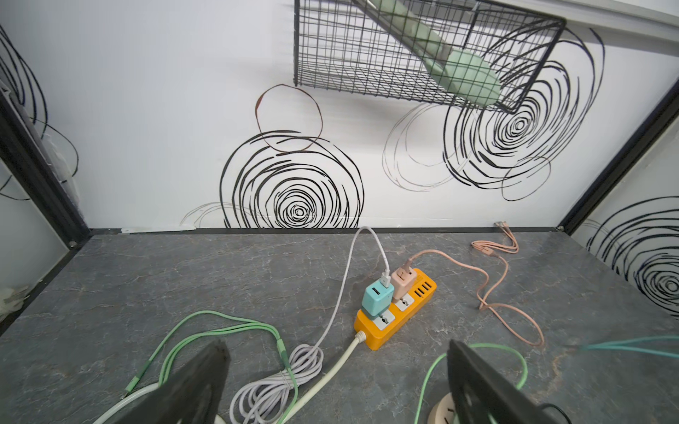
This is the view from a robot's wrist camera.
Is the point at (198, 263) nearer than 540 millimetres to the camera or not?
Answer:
yes
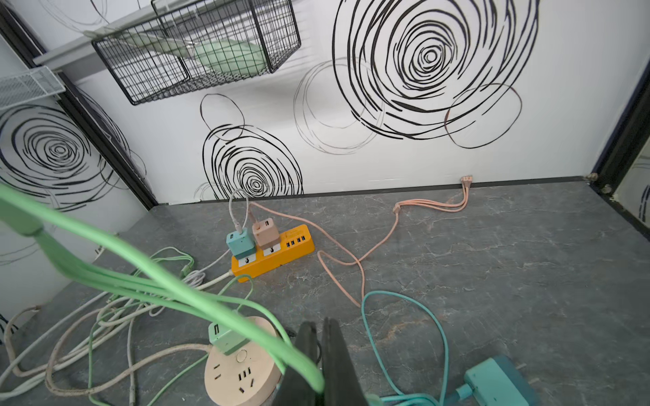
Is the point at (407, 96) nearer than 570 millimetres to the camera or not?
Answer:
yes
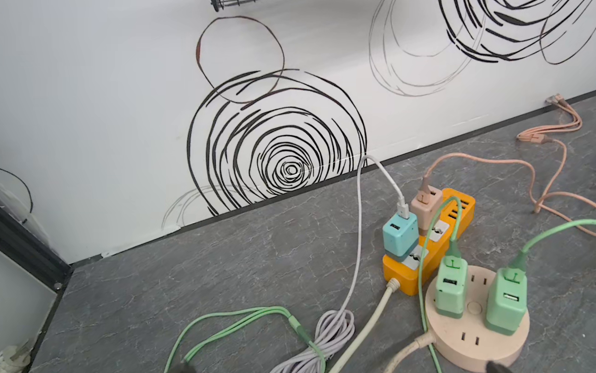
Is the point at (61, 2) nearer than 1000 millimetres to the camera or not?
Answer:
yes
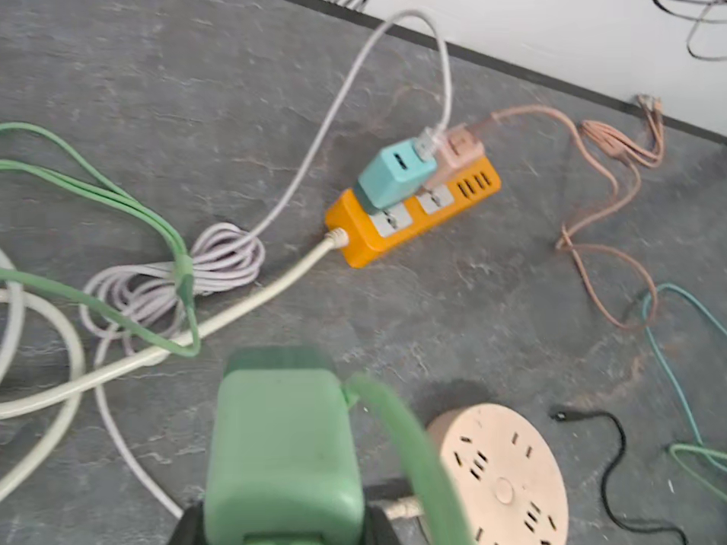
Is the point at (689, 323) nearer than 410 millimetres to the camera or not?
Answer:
no
